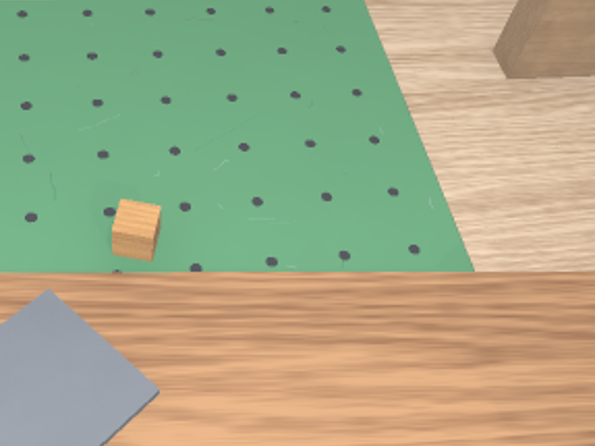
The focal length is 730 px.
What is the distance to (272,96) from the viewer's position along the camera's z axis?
0.462 meters

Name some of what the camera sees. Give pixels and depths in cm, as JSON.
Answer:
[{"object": "tile", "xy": [38, 399], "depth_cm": 30.9}, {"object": "block", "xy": [135, 229], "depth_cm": 35.7}]

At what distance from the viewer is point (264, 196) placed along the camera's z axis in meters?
0.412

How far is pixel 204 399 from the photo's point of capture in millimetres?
329

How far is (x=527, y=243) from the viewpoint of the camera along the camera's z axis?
1.286 meters

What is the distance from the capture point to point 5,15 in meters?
0.463

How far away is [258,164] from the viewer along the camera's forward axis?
426 millimetres
